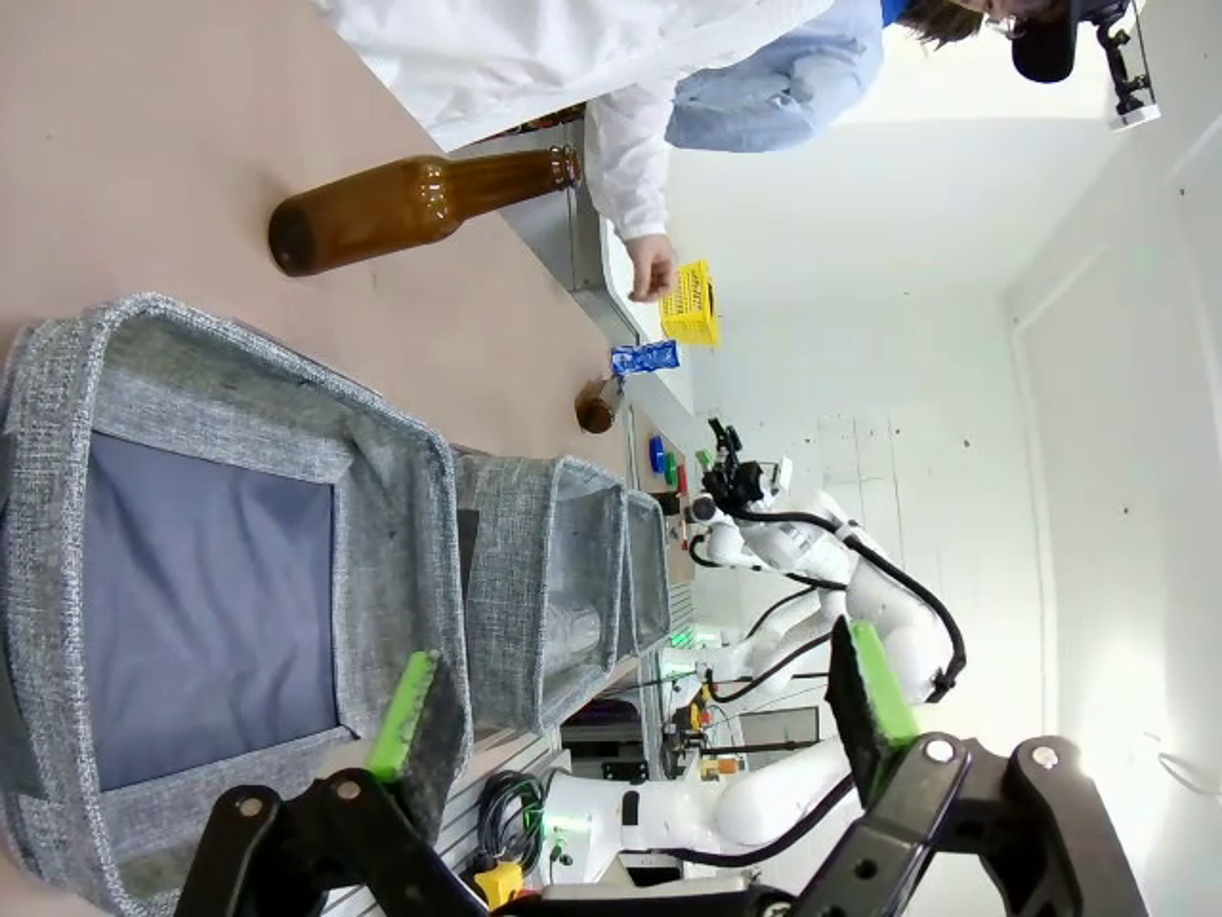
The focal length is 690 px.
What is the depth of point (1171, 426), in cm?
185.8
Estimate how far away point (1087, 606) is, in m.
2.70
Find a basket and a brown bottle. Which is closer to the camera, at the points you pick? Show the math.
Basket: at (690, 319), depth ≈ 236.5 cm
Brown bottle: at (388, 209), depth ≈ 35.6 cm
Comparison: 35.6 < 236.5
Closer: brown bottle
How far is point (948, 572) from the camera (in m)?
3.35
